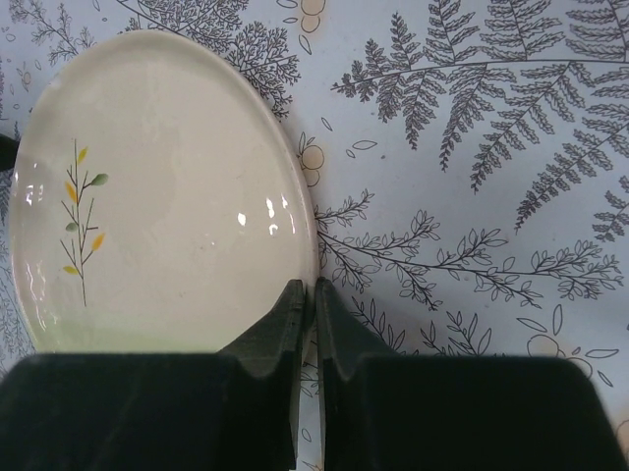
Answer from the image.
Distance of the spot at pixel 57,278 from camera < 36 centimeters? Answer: Yes
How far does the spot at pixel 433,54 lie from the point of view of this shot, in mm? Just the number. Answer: 130
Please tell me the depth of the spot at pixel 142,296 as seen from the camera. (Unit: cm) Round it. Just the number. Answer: 19
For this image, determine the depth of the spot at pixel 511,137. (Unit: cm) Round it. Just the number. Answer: 12
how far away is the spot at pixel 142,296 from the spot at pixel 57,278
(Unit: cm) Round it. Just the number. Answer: 7
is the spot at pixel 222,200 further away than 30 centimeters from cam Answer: No
